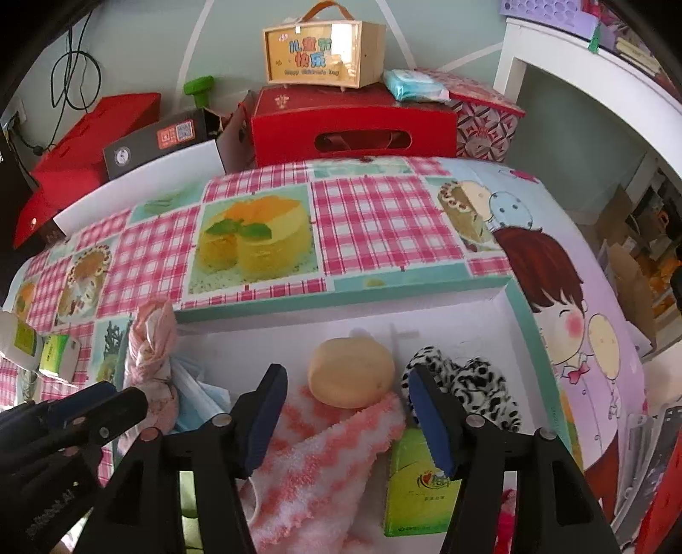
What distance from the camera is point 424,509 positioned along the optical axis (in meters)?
0.10

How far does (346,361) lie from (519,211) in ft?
0.86

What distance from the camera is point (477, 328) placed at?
17.6cm

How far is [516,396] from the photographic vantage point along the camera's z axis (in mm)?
149

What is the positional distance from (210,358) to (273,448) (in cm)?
7.9

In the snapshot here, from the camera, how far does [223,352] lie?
0.17 metres

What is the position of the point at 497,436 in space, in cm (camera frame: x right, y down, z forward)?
(4.7, 4.2, 6.4)

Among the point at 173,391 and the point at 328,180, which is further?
the point at 328,180

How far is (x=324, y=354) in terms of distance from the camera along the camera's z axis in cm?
14.7

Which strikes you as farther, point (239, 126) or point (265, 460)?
point (239, 126)

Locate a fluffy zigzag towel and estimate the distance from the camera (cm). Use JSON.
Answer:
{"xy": [323, 451], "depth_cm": 10.0}

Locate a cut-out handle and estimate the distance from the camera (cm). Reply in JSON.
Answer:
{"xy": [363, 141], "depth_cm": 34.5}

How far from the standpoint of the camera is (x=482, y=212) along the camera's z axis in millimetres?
243

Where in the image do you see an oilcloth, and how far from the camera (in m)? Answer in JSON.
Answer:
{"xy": [375, 222], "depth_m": 0.230}

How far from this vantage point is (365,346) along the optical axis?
15.0 cm

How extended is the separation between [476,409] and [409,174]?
0.26 meters

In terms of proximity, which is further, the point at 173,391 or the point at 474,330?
the point at 474,330

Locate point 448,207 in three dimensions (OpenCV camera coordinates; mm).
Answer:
(106, -96, 244)

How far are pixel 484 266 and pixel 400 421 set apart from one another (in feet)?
0.53

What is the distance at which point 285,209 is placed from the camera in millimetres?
237
